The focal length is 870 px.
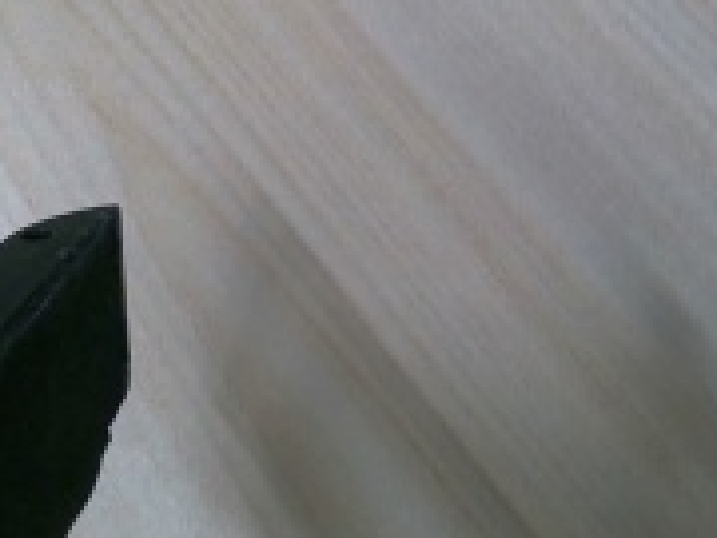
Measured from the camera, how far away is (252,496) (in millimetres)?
125

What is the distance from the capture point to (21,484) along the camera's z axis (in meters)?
0.073

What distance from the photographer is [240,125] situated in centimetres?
13.2

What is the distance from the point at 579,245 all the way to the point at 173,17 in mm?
72

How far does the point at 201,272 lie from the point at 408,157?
3.6cm

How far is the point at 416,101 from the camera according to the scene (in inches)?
5.11

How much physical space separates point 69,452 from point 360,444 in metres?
0.051

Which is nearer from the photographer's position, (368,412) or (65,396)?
(65,396)

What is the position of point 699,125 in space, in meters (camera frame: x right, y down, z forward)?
(0.050, -0.021, 0.124)

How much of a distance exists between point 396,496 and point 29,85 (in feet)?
0.274

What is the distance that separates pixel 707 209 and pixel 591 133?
0.019 metres

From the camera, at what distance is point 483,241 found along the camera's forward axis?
4.96 inches

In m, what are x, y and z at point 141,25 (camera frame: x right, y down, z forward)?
(-0.035, -0.039, 0.135)

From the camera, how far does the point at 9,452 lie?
7.0cm

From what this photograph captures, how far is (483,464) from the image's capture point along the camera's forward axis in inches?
4.82

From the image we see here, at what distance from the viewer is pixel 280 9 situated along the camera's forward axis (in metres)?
0.132

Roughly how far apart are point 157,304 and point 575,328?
0.061 metres

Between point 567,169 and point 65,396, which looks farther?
point 567,169

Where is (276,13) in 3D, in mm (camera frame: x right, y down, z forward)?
(-13, -40, 132)

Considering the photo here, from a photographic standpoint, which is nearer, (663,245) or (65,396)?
(65,396)

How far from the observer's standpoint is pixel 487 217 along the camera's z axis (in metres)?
0.126
